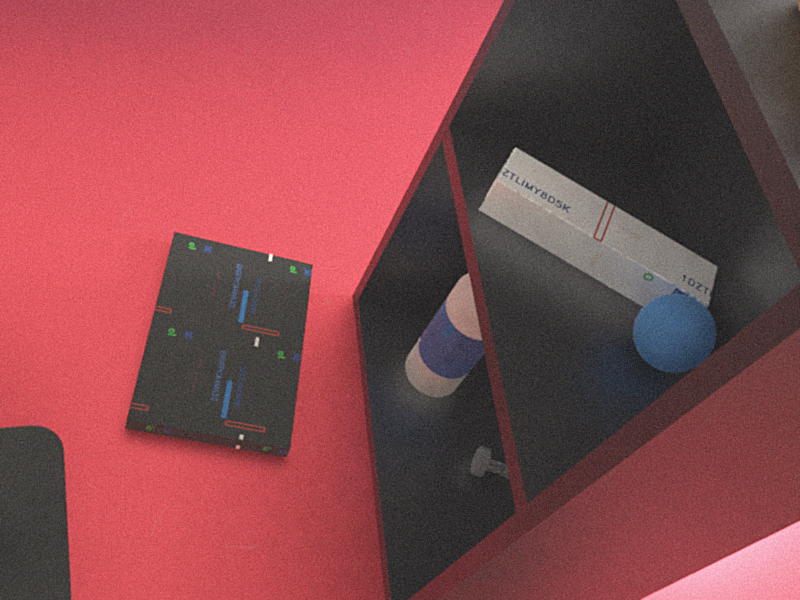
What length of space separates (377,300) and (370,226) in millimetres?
118

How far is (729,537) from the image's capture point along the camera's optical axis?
58.8 centimetres

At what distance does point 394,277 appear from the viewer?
87.2cm

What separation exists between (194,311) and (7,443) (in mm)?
204

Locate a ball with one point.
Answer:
(674, 333)

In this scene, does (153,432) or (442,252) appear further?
(442,252)

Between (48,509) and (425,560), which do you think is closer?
(48,509)

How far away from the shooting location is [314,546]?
29.64 inches

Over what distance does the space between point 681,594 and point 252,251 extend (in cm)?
55.9

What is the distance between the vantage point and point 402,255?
0.841 m

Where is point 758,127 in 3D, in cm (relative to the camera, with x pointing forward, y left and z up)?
(36.3, -15.4, 7.4)

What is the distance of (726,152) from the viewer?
672 millimetres

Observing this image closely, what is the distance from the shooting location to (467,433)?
85.3 cm

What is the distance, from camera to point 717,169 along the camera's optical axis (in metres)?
0.680

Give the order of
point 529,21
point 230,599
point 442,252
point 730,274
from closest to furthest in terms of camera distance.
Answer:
point 529,21, point 730,274, point 230,599, point 442,252

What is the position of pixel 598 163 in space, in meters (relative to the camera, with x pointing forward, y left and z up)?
(0.735, -0.173, 0.119)

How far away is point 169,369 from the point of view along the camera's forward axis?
2.556 feet

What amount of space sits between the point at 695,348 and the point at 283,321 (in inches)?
16.42

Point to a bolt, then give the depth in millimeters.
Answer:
[486, 463], 809 millimeters
